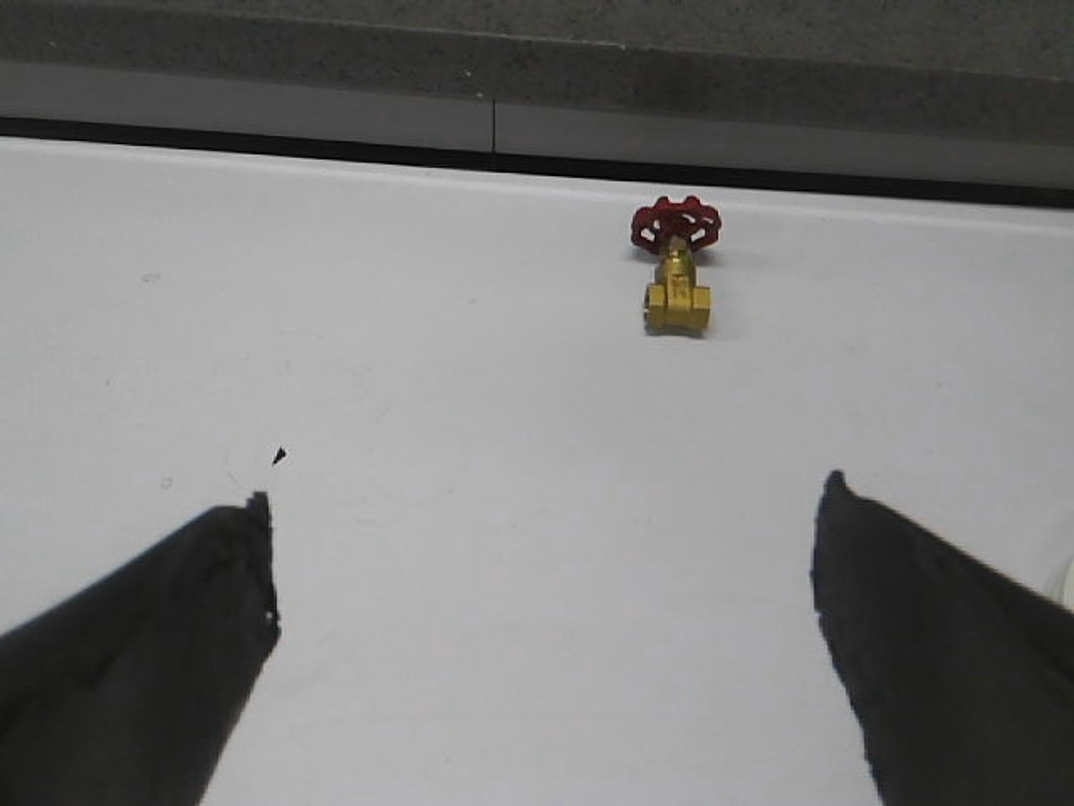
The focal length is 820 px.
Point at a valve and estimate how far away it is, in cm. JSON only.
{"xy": [668, 227], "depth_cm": 46.3}
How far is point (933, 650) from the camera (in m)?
0.082
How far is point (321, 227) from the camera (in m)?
0.499
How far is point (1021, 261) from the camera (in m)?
0.499
